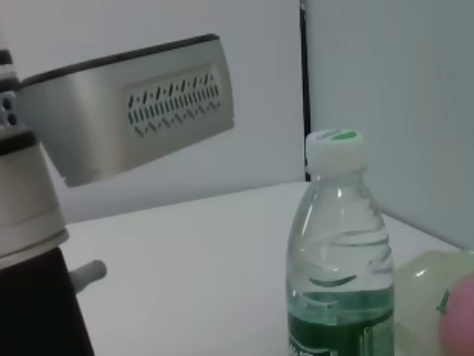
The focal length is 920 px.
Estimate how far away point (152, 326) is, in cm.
69.0
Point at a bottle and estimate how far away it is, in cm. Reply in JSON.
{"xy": [340, 257], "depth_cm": 49.0}
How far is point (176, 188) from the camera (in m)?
1.00
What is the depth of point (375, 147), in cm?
93.9
